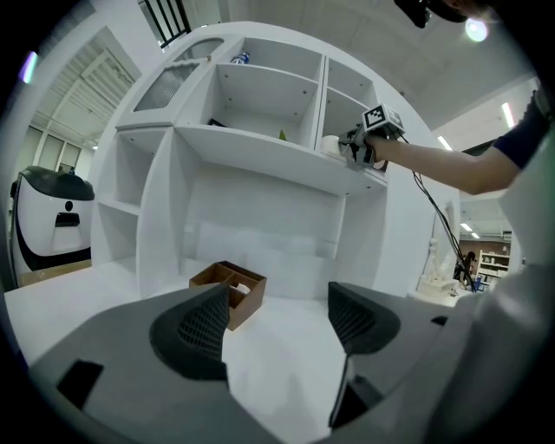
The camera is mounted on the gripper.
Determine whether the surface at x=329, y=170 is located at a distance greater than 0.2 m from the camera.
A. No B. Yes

B.

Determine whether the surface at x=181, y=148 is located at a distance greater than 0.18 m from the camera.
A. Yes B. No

A.

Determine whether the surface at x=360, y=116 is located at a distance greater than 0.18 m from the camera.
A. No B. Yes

B.

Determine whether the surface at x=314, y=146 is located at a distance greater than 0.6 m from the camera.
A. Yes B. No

B.

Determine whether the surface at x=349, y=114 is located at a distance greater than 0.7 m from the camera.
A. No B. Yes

A.

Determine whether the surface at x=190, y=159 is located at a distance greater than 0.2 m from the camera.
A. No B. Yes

B.

